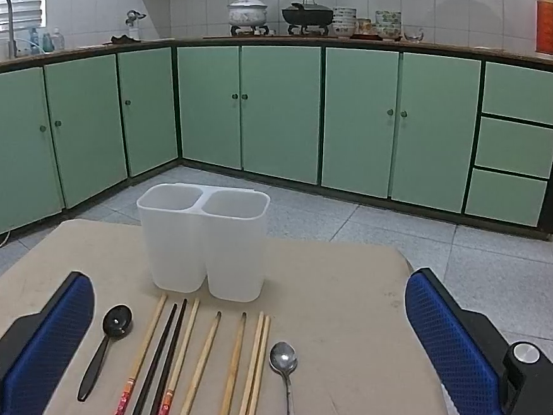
how wide the white two-compartment holder is?

0.138 m

What's the range from the camera to the white two-compartment holder?

0.419 m

How far back from the lens is the black spoon located at (117, 323)?

0.386 m

